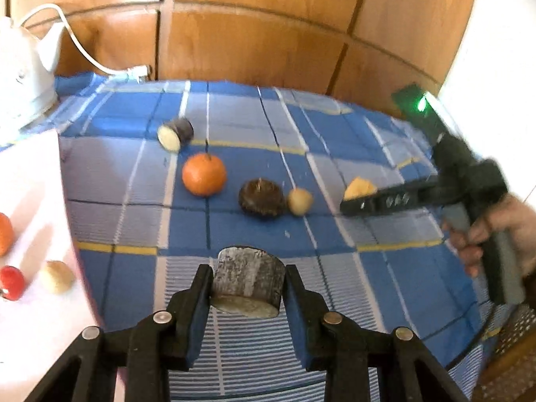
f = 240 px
The width across the dark wrinkled fruit at <262, 198> works out to 4 centimeters.
The small pale fruit at <299, 198> appears at a camera distance of 23 centimeters.
The distance from the camera to the dark wrinkled fruit at <262, 198> comes out to 22 centimeters.
